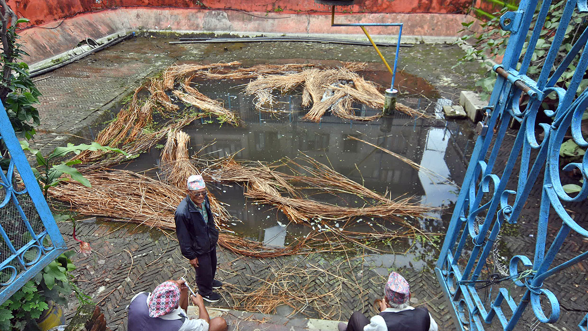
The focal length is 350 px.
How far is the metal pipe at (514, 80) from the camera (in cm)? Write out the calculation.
Opposite edges: (493, 66), (536, 96)
Actual size ≈ 33.7 cm
Size in pixels = √((536 - 493)² + (96 - 66)²) = 52 px
Depth = focal length · actual size / size in pixels = 350 · 33.7 / 52 = 226.8 cm
